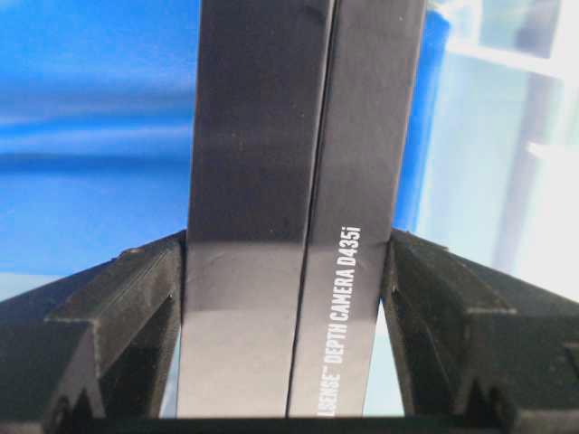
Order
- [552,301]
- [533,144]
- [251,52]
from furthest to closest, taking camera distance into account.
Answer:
[533,144] > [251,52] > [552,301]

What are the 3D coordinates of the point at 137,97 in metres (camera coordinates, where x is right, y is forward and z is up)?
(-0.071, 0.285, 0.061)

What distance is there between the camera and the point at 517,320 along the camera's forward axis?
0.292 feet

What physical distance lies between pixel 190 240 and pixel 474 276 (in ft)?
0.214

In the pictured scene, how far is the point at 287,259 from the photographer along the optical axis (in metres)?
0.143

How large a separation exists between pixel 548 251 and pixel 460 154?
75mm

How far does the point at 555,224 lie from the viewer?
32.1 centimetres

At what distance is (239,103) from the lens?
0.132m

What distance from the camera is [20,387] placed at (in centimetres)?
7.5

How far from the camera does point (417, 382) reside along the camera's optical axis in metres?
0.122

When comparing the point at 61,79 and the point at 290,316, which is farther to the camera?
the point at 61,79

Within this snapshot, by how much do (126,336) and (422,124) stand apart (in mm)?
202

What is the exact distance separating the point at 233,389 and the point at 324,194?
0.056 meters

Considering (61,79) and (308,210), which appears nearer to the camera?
(308,210)

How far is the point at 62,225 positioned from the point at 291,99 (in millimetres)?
215

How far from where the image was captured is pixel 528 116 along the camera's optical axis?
305 mm

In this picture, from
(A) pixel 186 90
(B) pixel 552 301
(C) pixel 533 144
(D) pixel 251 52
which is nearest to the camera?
(B) pixel 552 301

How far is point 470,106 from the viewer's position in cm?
30.7

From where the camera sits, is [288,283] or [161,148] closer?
[288,283]

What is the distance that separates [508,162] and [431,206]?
0.047 metres

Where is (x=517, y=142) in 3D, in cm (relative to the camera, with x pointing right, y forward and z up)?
(12.2, 31.0, 4.3)

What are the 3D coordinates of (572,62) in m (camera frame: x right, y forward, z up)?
(0.144, 0.295, 0.081)

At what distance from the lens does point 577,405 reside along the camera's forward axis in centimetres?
7.6
